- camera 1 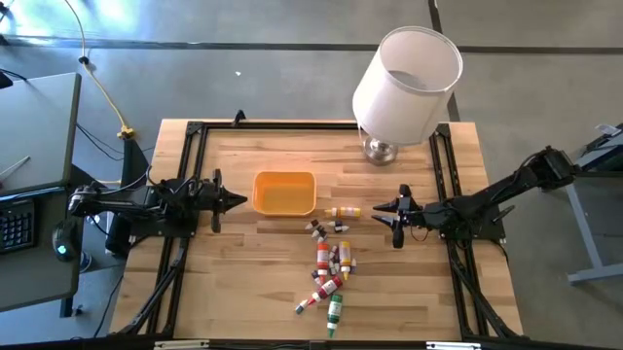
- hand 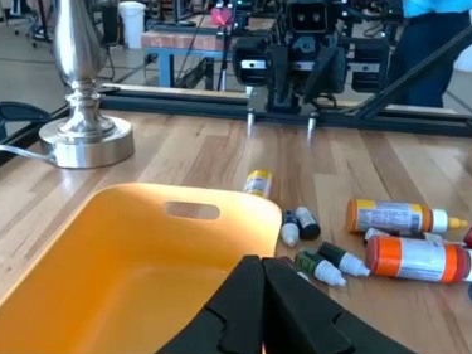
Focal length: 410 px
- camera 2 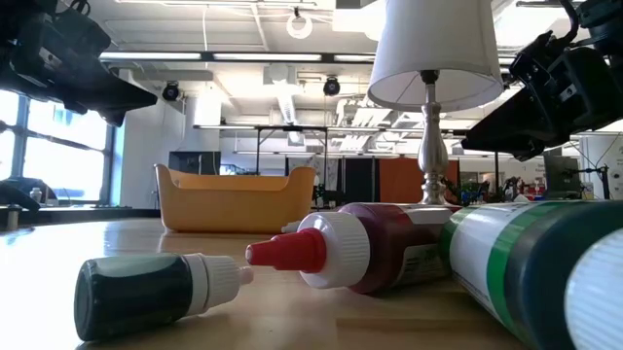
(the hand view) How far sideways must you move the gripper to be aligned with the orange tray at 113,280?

left: 11 cm

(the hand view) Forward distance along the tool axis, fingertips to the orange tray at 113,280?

20 cm

